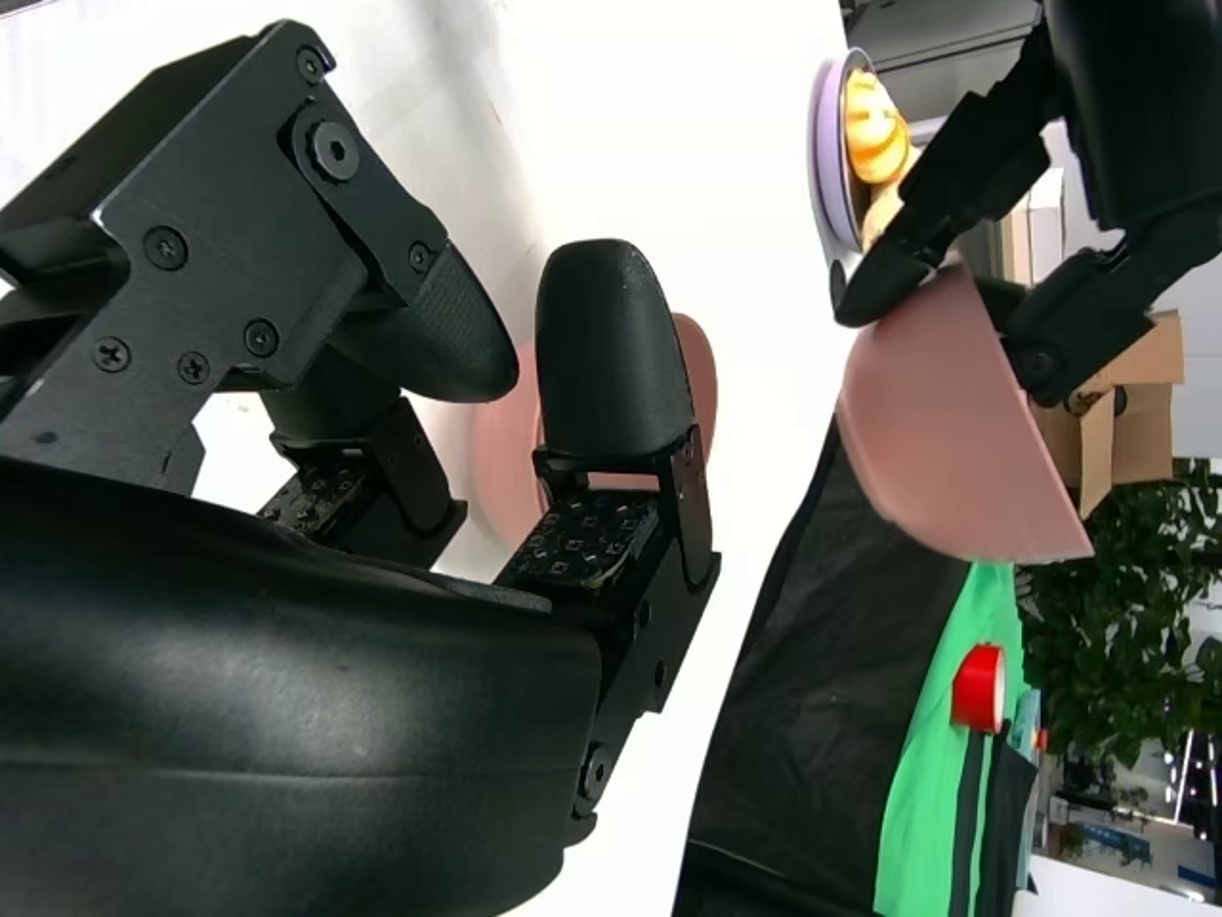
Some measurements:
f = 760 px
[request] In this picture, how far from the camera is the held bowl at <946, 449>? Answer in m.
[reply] 0.268
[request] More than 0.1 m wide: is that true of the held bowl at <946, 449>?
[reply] No.
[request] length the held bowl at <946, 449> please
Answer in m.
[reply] 0.101
